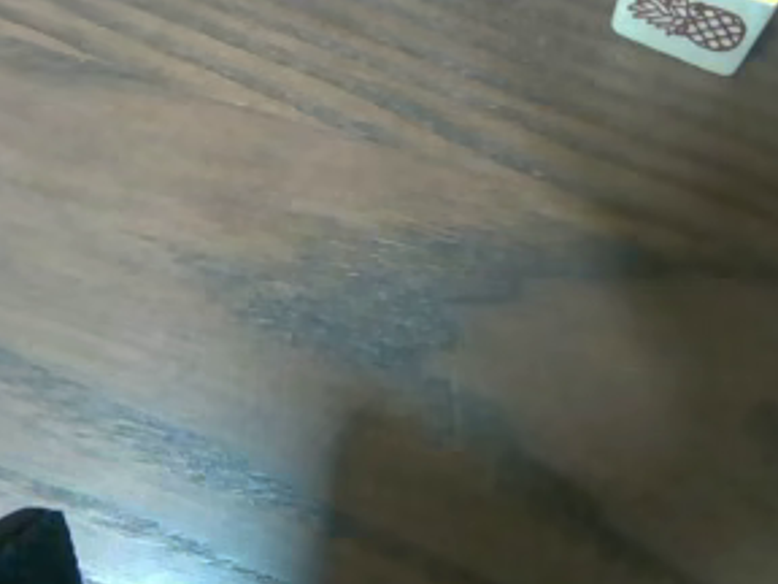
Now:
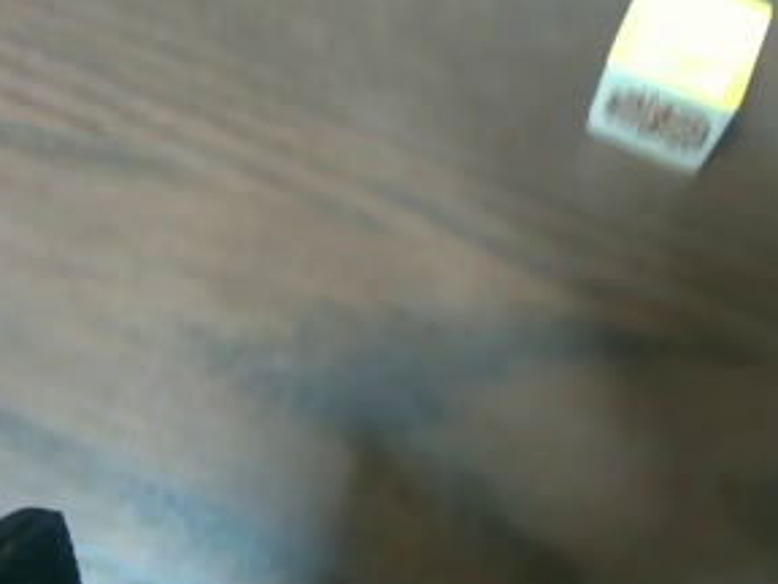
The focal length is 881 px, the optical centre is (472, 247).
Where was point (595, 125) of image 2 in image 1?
[620, 26]
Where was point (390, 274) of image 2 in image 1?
[398, 192]
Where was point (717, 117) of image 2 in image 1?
[754, 16]
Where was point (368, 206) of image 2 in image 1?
[373, 119]
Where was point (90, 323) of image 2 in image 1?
[80, 248]
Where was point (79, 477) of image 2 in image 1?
[76, 410]
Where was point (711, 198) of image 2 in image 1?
[748, 104]
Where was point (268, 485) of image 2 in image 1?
[272, 417]
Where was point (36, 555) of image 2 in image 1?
on the gripper
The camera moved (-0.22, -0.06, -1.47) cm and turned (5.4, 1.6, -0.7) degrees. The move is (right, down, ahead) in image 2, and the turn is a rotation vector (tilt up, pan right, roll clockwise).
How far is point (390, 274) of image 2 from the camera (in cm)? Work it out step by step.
Match in image 1: (398, 192)
Lens distortion: small
With the camera's turn undone = (398, 192) rotated by (-5.4, -1.6, 0.7) degrees = (373, 274)
Parallax in x = 373 - 390 = -17 px
Pixels from centre = 373 - 472 = -99 px
Depth = (focal length · move right - pixels from centre · move ahead) / parallax = (881 · (-0.22) - (-99) · (-1.47)) / (-17) = (-193.82 - 145.53) / (-17) = -339.35 / (-17) = 20.0 cm
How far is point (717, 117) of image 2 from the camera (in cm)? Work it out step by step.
Match in image 1: (754, 16)
Lens distortion: small
With the camera's turn undone = (754, 16) rotated by (-5.4, -1.6, 0.7) degrees = (724, 108)
Parallax in y = 108 - 117 = -9 px, too small to triangulate
Depth ≈ 19.1 cm
